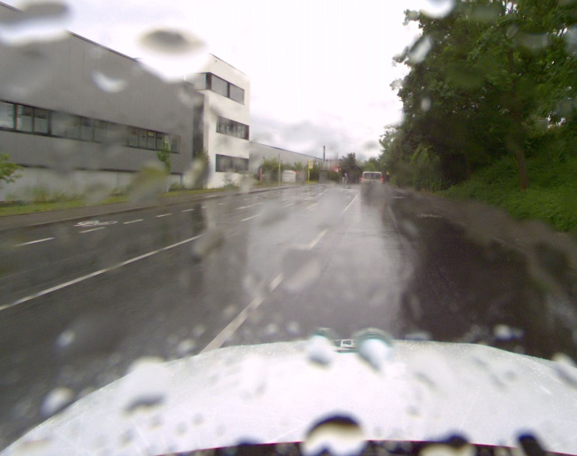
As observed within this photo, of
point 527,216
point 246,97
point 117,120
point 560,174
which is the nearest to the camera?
point 527,216

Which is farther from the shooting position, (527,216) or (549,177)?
(549,177)

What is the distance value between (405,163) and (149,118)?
93.5 feet

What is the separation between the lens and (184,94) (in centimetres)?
3573

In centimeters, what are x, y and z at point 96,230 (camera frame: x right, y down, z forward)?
(-515, -2, 1299)

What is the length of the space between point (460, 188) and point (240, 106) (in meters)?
29.2

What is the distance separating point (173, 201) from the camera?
21.6 m

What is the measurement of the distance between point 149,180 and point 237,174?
15456 millimetres

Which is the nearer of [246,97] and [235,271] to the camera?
[235,271]

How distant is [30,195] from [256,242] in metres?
15.9

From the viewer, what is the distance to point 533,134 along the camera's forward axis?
20407mm

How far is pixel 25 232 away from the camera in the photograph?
12.4m

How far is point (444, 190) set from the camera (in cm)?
2914

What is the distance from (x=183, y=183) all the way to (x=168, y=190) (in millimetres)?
1332

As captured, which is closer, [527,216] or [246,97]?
[527,216]

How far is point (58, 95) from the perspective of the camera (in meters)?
24.8

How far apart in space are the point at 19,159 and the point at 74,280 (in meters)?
19.3

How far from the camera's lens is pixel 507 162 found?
20.7 meters

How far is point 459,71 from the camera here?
14044mm

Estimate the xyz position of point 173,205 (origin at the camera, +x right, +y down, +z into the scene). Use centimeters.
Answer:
(-498, -107, 2062)

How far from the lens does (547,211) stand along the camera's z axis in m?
12.3

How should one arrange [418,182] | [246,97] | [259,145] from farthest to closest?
1. [259,145]
2. [246,97]
3. [418,182]

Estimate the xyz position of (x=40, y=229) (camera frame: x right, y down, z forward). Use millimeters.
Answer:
(-6477, -48, 12848)
